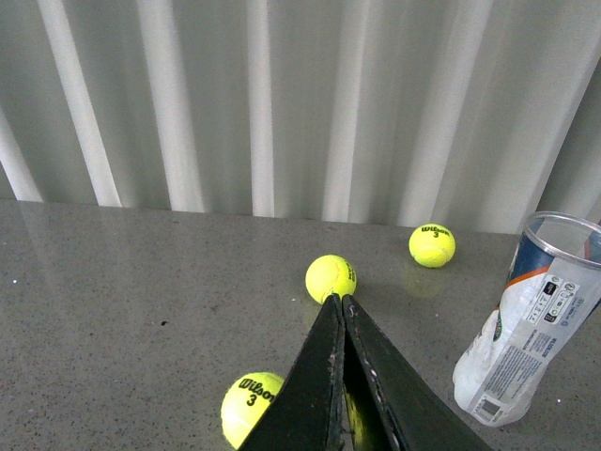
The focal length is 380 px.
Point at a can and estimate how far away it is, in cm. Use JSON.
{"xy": [526, 315], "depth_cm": 29.5}
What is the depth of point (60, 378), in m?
0.39
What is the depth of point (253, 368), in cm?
41.2
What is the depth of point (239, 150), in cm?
66.7
